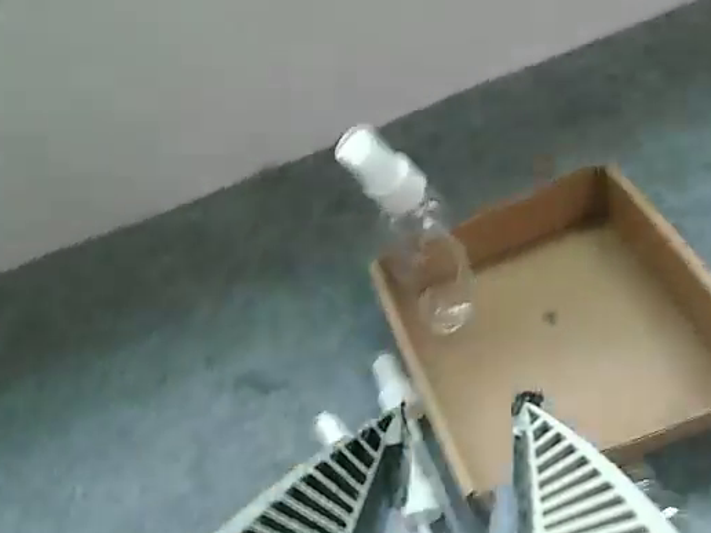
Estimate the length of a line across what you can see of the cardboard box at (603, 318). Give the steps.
Physical span ~ 15.3 cm
Endpoints: (422, 397), (710, 272)
Apparent span = sqrt((710 - 422)**2 + (397 - 272)**2) = 314 px
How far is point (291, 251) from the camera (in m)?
0.43
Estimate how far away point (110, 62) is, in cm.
38.4
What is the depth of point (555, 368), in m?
0.34
